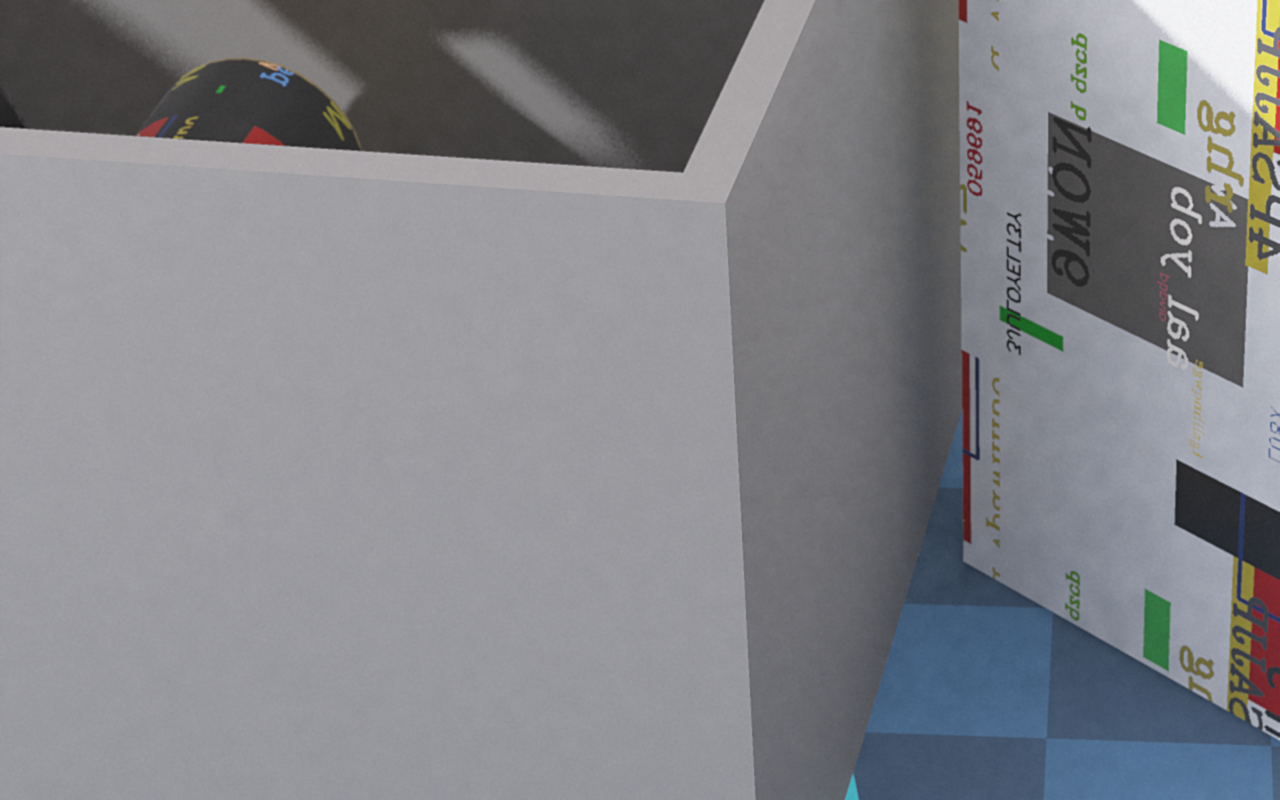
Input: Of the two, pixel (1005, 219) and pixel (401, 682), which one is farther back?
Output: Farther: pixel (1005, 219)
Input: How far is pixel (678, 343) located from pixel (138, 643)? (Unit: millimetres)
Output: Around 119 millimetres.
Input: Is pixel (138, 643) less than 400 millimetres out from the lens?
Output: no
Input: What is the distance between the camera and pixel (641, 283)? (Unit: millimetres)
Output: I'd say 519 millimetres.
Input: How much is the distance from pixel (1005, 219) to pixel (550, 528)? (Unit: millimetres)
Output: That's roughly 155 millimetres.
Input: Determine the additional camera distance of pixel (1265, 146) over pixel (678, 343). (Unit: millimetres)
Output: Around 80 millimetres, I think.
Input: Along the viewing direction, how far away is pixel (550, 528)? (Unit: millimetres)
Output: That's 548 millimetres.
